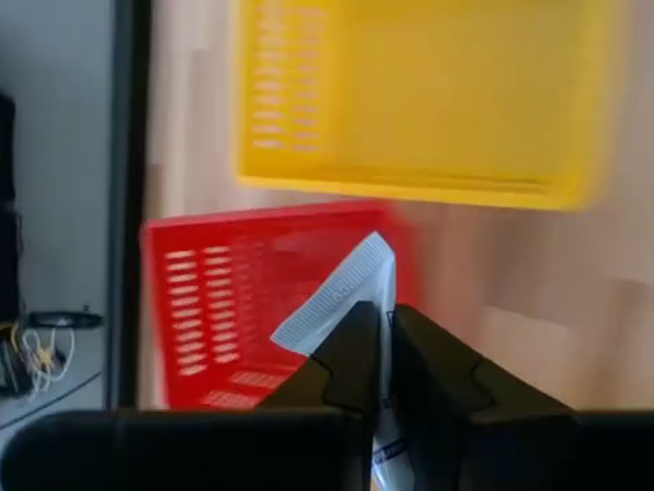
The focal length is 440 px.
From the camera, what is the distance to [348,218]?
209 millimetres

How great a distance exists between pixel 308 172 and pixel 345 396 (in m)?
0.170

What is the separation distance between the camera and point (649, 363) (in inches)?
7.11

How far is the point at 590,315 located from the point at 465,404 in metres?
0.164

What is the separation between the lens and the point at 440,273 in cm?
22.4

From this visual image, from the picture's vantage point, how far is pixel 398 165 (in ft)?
0.737

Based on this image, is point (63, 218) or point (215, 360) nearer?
point (215, 360)

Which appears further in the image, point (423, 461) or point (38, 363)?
point (38, 363)

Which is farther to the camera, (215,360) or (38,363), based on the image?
(38,363)

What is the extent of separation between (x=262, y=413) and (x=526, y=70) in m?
0.203

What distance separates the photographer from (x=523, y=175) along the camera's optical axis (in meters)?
0.194

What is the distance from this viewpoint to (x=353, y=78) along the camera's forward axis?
0.773ft

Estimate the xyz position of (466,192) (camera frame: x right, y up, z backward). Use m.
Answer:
(0.050, 0.019, -0.157)

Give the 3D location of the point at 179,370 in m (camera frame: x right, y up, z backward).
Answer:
(-0.087, -0.073, -0.261)

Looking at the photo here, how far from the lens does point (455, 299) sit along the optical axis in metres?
0.221

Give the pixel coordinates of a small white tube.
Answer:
(344,292)

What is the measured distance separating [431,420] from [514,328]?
156 millimetres

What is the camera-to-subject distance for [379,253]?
0.112 meters
